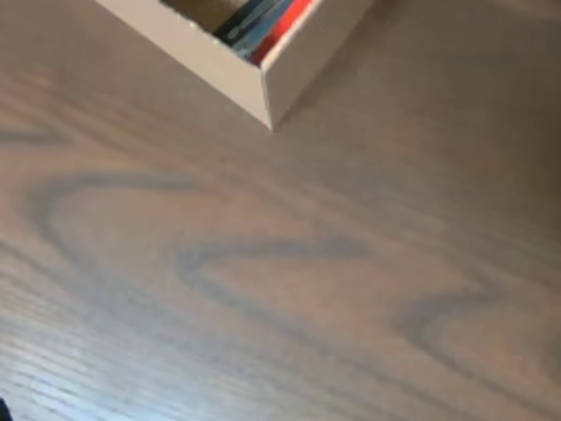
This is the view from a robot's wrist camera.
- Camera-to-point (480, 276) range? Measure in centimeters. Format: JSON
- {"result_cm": 39.4}
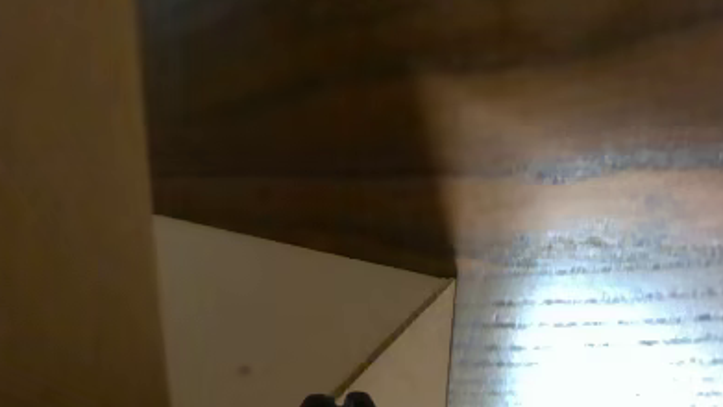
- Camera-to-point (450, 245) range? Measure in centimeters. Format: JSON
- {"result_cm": 15.4}
